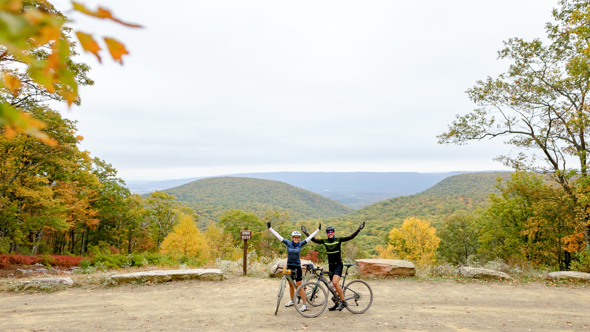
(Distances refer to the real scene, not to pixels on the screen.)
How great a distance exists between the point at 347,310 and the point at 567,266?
2576 centimetres

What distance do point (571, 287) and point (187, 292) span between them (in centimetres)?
1464

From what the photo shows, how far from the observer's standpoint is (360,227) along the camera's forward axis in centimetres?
772

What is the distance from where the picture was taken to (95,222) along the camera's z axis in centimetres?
2900

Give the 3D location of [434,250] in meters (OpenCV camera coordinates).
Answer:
(21.02, 12.78, 44.28)

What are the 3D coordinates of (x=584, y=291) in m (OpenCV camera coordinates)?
(10.77, 4.64, 10.93)

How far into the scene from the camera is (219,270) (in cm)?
1279

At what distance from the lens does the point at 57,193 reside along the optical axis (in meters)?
23.2

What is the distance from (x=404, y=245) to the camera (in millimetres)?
45031

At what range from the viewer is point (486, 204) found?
258 feet

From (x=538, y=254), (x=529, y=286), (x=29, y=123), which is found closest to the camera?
(x=29, y=123)

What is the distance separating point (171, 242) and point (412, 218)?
35079 millimetres

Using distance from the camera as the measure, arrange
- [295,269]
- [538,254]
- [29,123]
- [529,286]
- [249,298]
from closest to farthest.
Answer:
[29,123], [295,269], [249,298], [529,286], [538,254]

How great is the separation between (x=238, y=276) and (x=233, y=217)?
134ft

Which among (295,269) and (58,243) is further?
(58,243)

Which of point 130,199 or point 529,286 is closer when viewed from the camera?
point 529,286

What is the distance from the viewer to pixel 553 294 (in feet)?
34.2

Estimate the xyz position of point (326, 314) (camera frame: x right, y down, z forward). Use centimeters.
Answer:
(87, 406, 807)

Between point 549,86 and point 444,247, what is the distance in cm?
3688

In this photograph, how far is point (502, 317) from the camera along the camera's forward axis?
26.3 ft

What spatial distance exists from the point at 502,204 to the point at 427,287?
848 inches

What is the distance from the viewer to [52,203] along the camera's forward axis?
1831cm

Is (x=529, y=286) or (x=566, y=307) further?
(x=529, y=286)
